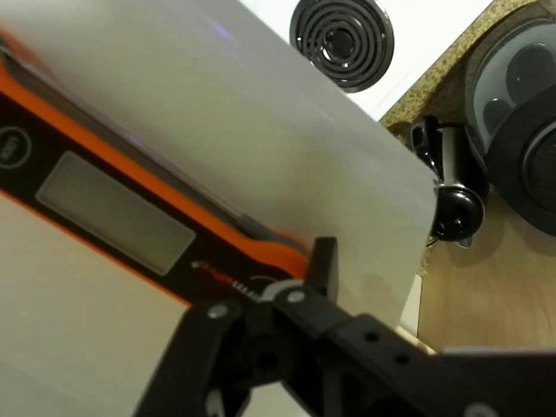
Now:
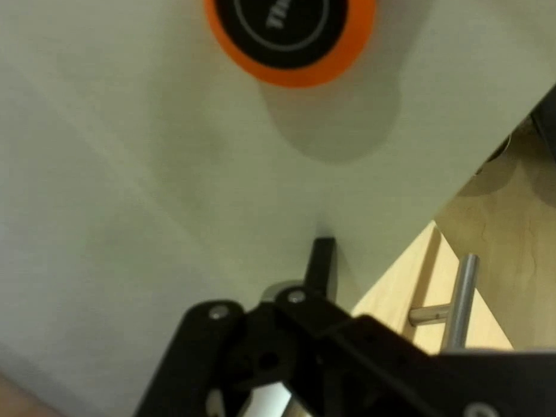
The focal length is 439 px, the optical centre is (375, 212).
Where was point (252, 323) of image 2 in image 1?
on the gripper
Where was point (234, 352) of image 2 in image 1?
on the gripper
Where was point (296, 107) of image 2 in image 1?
hidden
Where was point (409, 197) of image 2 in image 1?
hidden
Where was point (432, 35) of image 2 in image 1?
hidden
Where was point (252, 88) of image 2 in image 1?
hidden
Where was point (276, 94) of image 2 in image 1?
hidden
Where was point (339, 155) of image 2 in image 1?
hidden
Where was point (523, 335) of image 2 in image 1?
out of view
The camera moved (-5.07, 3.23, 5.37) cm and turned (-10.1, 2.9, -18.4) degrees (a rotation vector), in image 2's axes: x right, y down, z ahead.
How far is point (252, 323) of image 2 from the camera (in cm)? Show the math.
Same point in image 1: it moves with the camera, so can't triangulate
Depth: about 11.1 cm
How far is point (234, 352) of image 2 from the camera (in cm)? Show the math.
Same point in image 1: it moves with the camera, so can't triangulate
Depth: about 10.5 cm
